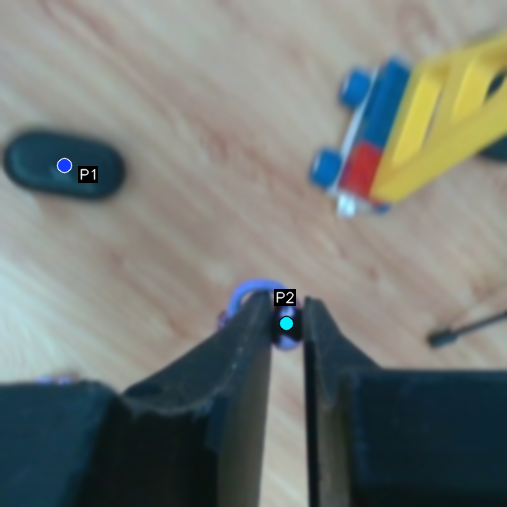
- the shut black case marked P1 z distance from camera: 26 cm
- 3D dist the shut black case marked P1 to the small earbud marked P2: 19 cm
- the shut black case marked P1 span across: 4 cm
